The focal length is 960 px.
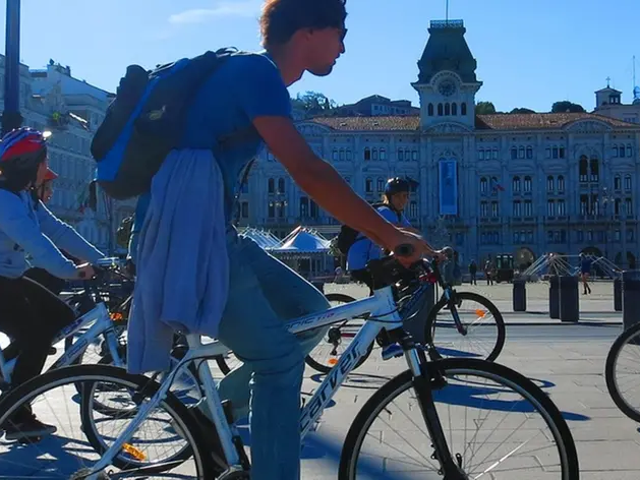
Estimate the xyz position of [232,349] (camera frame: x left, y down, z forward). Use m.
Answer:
(0.28, 0.35, 3.07)

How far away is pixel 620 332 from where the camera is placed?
13838 mm

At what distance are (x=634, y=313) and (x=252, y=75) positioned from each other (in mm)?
10355

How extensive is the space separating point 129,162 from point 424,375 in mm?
1168

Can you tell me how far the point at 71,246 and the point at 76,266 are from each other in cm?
76

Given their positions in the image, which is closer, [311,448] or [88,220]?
[311,448]

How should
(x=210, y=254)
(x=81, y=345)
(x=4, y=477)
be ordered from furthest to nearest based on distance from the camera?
(x=81, y=345)
(x=4, y=477)
(x=210, y=254)

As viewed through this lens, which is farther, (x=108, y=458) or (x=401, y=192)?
(x=401, y=192)

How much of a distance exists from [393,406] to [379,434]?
0.11m

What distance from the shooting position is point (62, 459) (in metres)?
3.39

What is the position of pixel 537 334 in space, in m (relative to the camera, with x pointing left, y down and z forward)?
(-3.11, 1.34, 13.67)

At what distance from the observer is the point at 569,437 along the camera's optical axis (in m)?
3.05

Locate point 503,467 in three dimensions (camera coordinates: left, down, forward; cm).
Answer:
(-63, 79, 331)

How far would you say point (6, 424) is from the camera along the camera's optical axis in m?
2.99

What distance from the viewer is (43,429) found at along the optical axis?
355cm

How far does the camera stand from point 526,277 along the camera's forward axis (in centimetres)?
6453

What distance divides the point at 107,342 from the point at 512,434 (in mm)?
2670

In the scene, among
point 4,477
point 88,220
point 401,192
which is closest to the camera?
point 4,477

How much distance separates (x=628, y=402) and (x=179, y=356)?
3.36 metres

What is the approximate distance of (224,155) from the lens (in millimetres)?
3055

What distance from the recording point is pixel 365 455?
3.11 metres

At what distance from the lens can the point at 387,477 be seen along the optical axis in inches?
136

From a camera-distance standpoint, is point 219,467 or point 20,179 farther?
point 20,179
